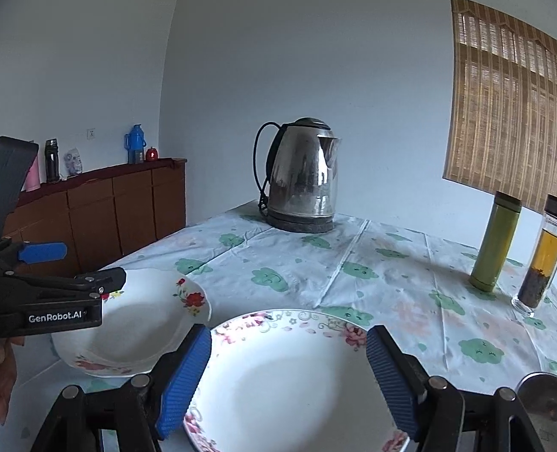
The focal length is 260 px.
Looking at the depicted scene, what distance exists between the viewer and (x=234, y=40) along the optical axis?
181.6cm

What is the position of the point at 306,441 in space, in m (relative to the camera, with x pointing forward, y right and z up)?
(0.138, 0.019, -0.151)

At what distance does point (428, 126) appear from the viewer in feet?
4.68

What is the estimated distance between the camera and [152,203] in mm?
2085

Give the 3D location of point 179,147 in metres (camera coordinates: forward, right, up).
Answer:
(2.349, -0.956, 0.780)

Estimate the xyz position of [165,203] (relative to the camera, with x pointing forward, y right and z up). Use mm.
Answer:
(2226, -1023, 224)

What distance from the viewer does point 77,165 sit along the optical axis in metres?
1.64

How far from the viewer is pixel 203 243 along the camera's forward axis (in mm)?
464

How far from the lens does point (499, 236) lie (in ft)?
1.14

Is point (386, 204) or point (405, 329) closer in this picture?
point (405, 329)

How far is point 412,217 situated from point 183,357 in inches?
71.23

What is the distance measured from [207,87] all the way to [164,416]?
244.7cm

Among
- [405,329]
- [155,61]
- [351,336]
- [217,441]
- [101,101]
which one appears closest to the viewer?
[217,441]

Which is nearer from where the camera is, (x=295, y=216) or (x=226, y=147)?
(x=295, y=216)

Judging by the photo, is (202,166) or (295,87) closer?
(295,87)

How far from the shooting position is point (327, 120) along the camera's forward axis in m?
1.71

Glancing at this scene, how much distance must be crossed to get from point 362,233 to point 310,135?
0.25 meters

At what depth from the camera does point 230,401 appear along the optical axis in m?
0.17

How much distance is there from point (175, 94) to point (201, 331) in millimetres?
2701

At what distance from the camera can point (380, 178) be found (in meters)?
1.66

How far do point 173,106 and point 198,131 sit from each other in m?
0.46

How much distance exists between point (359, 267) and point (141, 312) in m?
0.34

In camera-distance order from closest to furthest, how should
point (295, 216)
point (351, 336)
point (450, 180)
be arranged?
point (351, 336) < point (295, 216) < point (450, 180)
